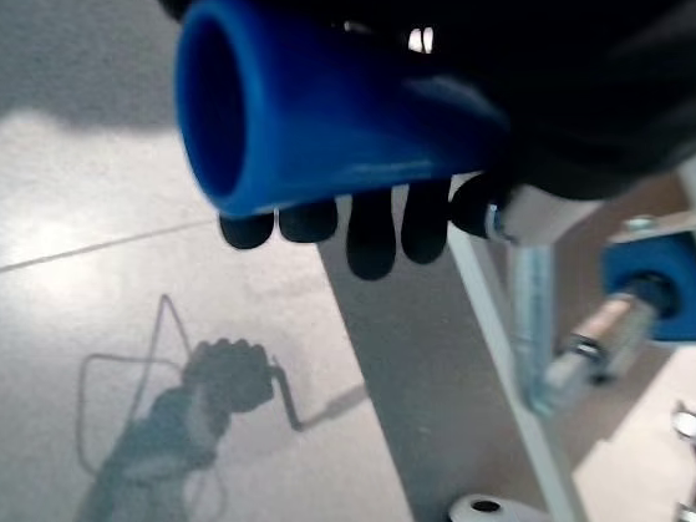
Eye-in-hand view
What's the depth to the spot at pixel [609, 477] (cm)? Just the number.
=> 79.5
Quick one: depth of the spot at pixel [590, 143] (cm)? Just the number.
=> 6.8
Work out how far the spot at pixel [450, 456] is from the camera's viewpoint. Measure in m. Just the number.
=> 0.582
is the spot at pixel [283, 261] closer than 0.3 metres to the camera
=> No.
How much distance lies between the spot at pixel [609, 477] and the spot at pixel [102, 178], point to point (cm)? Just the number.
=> 107.2
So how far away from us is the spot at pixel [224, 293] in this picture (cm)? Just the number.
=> 51.0
